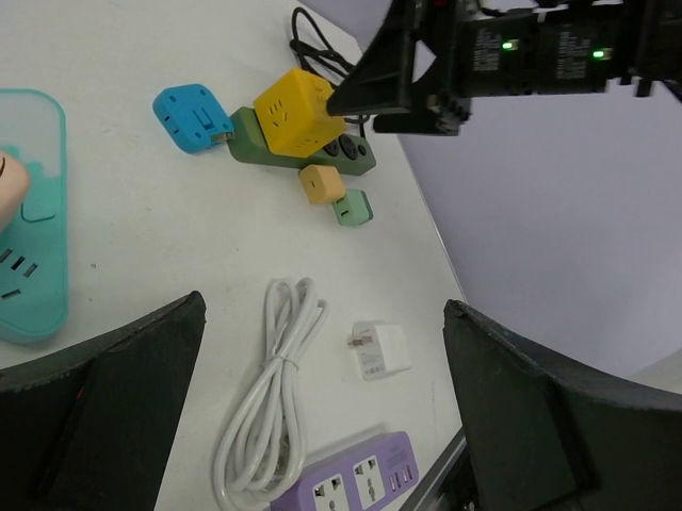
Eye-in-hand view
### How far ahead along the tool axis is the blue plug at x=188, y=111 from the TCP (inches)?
Approx. 9.6 in.

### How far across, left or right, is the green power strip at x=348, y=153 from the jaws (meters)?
0.013 m right, more or less.

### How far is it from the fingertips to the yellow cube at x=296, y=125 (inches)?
Around 10.8 in, I'd say.

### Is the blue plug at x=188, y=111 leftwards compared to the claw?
yes

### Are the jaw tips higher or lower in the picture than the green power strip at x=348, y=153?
The jaw tips are lower in the picture.

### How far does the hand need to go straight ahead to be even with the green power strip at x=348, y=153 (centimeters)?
Around 36.3 cm to go.

